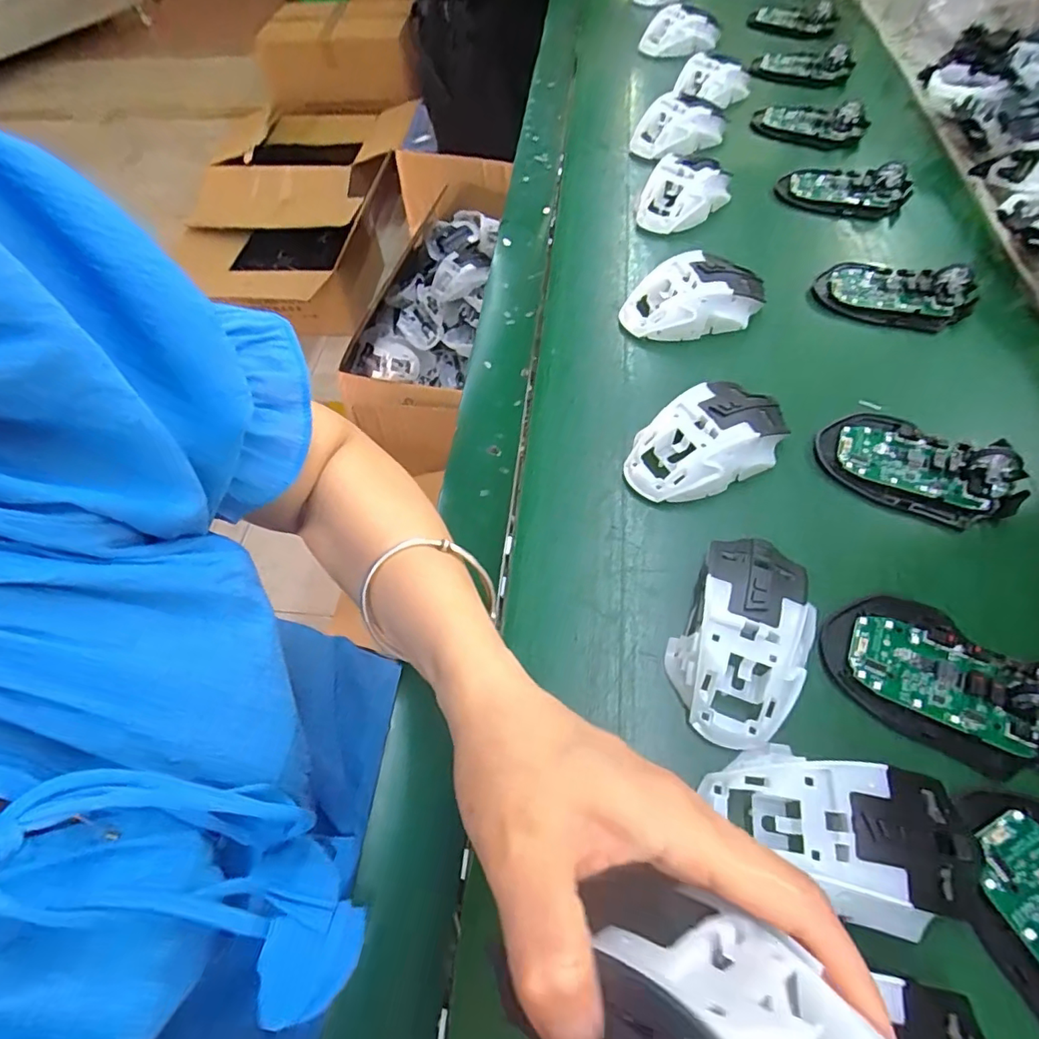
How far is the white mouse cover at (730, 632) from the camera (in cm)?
28.9
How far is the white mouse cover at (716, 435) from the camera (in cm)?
35.6
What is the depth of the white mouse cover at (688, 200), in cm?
51.5
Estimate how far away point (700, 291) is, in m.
0.417
